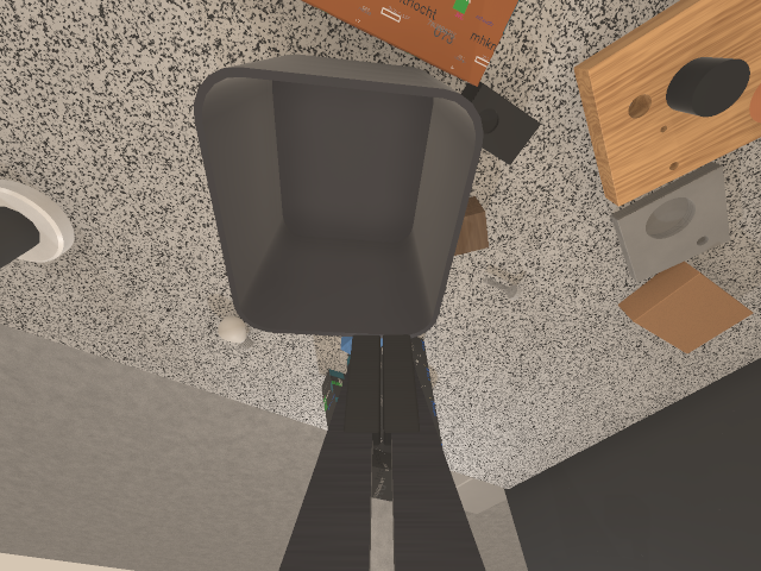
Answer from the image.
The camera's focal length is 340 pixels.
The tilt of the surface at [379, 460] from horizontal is 62°.
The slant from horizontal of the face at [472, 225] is 0°.
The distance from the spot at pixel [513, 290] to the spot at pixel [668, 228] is 7.4in.
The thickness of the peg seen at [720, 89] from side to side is 1.6in.
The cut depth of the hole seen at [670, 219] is 0.4in.
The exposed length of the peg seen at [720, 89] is 1.2in.
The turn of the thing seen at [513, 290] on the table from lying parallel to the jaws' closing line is 27°.
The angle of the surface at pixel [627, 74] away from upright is 90°.
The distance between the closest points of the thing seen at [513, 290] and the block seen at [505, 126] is 5.9in.
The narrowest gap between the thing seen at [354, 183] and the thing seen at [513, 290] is 4.4in.
